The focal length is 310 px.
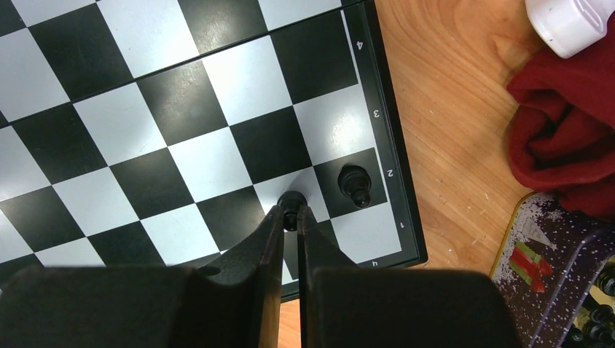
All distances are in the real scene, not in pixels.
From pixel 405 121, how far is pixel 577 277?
10.8cm

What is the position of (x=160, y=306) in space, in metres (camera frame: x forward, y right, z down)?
(0.031, -0.015, 0.013)

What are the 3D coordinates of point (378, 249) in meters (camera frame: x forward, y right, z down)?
(0.175, 0.040, 0.042)

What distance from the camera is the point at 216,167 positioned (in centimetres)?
15.3

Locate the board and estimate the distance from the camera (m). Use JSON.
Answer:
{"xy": [144, 108], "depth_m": 0.141}

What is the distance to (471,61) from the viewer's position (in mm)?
156

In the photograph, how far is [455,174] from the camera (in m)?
0.18

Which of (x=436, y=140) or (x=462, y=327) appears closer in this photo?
(x=462, y=327)

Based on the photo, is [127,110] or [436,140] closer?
[127,110]

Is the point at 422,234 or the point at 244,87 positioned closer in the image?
the point at 244,87

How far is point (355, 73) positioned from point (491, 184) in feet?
0.35

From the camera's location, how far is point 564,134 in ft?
0.46

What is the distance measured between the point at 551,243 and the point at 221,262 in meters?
0.17

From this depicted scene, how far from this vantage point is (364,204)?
0.14 m

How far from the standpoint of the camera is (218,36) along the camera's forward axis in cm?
13.2

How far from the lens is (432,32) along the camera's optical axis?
0.15m

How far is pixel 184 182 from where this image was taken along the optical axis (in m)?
0.15
